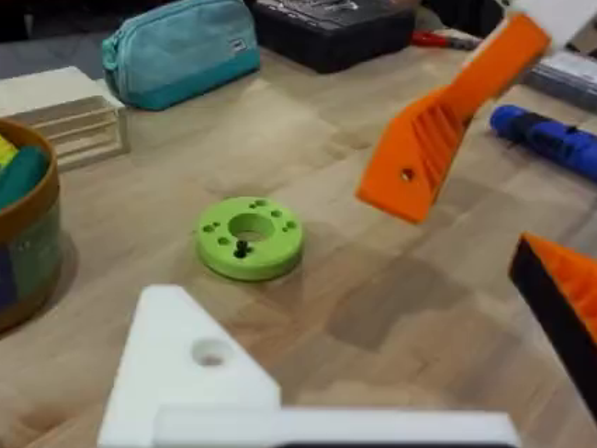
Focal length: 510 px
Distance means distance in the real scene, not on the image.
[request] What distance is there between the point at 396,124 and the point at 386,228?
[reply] 19.7 centimetres.
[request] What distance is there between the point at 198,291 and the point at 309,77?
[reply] 43.7 centimetres.
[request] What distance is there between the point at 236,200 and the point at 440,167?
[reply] 20.6 centimetres.
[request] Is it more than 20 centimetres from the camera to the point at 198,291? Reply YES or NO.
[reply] YES.
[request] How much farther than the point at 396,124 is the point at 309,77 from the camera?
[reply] 43.4 centimetres.
